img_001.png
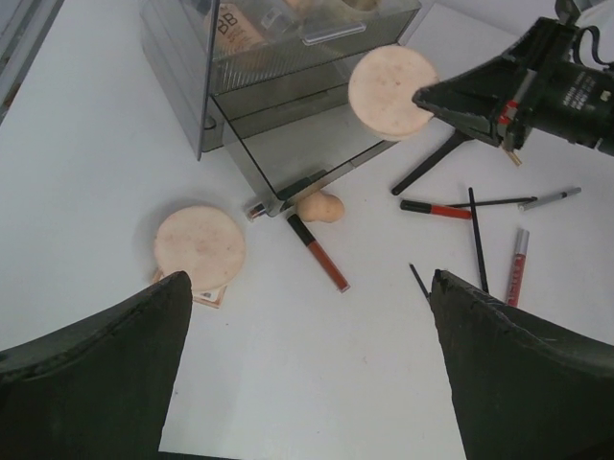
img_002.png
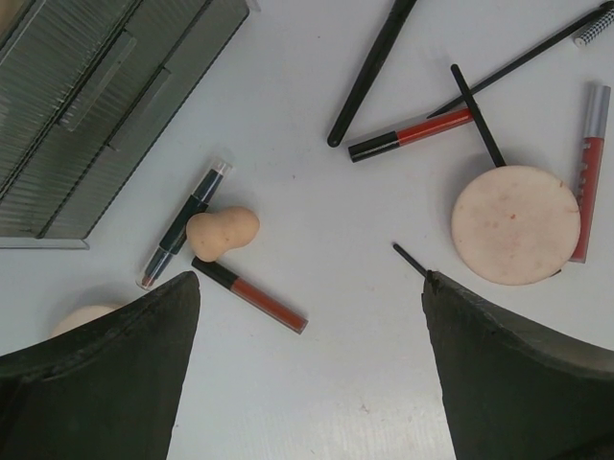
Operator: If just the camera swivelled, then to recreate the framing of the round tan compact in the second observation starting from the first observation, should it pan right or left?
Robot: Left
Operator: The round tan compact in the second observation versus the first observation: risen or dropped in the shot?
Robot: Dropped
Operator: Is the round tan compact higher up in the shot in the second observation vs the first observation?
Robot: No
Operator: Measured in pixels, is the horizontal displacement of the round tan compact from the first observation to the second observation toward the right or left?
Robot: Right
